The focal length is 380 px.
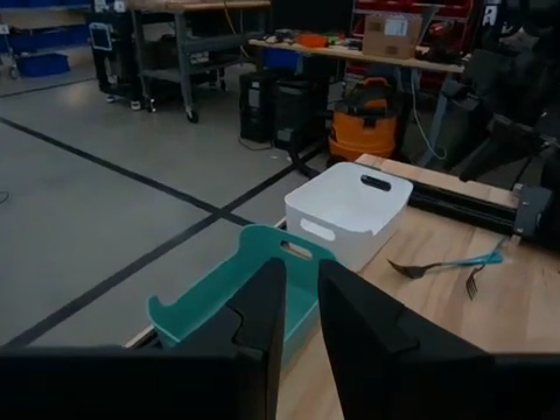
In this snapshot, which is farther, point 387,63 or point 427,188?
point 387,63

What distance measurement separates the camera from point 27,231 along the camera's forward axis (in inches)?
80.15

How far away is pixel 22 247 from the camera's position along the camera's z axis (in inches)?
75.35

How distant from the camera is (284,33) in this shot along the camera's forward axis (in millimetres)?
3214

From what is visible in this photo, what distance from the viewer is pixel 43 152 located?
2942mm

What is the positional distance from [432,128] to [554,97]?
9.192ft

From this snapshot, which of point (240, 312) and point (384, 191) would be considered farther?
point (384, 191)

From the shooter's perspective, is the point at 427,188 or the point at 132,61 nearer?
the point at 427,188

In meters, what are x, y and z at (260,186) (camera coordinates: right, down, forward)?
(-0.133, -0.163, 2.584)

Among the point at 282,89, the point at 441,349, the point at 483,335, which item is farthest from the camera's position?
the point at 282,89

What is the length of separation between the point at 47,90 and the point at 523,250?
5.174m

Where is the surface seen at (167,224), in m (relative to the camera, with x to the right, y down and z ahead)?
(-0.643, 0.083, 2.142)

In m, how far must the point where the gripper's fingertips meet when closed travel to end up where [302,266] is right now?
0.382

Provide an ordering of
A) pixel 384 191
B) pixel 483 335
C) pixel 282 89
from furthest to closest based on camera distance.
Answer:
1. pixel 282 89
2. pixel 384 191
3. pixel 483 335

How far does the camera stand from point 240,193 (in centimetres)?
249.6

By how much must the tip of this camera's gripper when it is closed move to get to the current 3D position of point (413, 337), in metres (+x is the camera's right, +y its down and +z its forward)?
(0.014, 0.001, -0.047)

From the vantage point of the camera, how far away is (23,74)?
4.875 metres

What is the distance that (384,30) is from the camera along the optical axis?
2527 mm

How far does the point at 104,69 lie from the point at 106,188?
2162 millimetres

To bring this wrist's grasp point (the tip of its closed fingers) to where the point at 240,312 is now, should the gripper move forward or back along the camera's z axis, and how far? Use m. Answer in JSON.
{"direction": "back", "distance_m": 0.039}

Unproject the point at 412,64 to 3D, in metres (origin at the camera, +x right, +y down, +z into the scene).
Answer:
(0.858, -0.943, 2.464)

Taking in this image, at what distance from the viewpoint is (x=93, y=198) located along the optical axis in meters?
2.357

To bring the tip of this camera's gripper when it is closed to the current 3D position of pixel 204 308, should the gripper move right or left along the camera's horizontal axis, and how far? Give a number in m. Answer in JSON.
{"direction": "left", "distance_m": 0.099}

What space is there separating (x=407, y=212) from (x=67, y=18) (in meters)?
6.076

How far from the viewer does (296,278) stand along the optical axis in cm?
49.9

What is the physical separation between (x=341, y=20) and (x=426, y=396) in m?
4.517

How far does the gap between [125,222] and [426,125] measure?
8.298 ft
